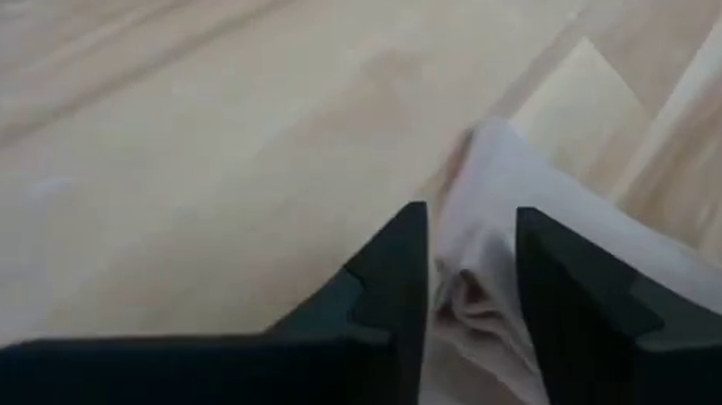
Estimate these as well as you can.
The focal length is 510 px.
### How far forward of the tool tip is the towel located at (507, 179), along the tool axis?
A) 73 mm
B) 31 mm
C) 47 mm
C

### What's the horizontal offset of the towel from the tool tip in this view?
Right 15 mm.

